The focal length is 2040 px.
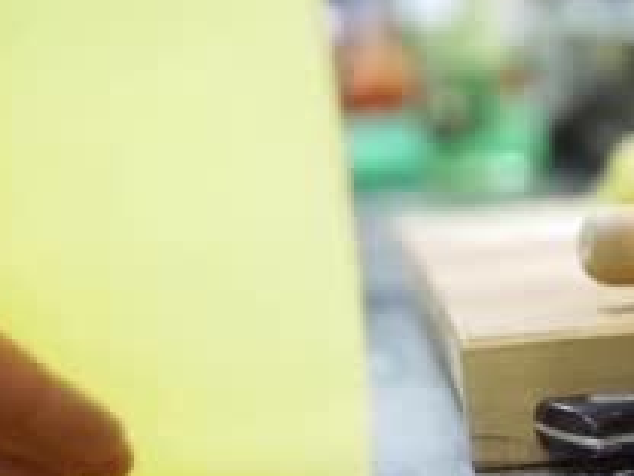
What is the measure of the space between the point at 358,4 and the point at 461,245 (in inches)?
88.3

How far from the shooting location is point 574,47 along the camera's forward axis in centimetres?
245

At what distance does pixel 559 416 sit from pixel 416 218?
0.53 m

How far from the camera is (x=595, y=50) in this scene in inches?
93.0

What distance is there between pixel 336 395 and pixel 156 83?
0.39 ft

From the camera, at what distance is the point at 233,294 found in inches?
26.2

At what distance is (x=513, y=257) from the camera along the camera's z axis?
976 millimetres

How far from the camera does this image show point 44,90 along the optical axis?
65cm

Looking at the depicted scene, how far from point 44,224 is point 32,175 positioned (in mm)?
17

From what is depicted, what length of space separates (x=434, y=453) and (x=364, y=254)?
2.75 ft

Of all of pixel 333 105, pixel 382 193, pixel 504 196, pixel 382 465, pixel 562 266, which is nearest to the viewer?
pixel 333 105

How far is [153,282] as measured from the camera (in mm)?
667

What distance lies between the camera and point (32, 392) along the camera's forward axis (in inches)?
24.3

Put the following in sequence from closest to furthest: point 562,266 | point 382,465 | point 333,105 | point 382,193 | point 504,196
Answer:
point 333,105 → point 382,465 → point 562,266 → point 504,196 → point 382,193

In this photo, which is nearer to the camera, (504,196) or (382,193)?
(504,196)

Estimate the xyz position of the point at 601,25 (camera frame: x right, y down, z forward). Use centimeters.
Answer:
(33, -24, 232)

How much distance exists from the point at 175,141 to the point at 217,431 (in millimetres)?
99

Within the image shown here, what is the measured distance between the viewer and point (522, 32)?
2380 millimetres

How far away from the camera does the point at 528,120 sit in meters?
2.38

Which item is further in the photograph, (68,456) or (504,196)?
(504,196)

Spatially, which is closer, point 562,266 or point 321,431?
point 321,431

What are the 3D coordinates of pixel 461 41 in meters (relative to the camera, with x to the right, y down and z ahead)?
(0.16, -0.22, 2.31)

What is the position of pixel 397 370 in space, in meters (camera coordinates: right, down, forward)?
(0.04, 0.07, 1.00)
